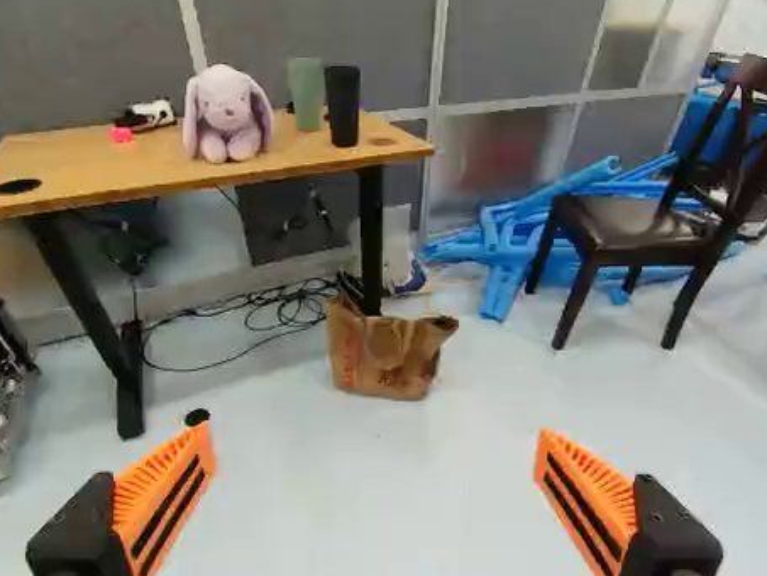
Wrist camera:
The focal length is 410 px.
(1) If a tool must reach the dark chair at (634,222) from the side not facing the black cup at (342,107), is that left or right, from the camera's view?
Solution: right
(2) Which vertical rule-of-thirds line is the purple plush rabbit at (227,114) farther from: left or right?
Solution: right
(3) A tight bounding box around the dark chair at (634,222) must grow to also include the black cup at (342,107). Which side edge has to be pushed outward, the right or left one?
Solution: left
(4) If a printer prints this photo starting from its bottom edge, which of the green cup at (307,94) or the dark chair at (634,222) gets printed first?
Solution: the dark chair
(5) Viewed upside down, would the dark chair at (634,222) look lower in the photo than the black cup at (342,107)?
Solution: no
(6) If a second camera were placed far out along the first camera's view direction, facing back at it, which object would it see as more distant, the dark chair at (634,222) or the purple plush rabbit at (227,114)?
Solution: the purple plush rabbit
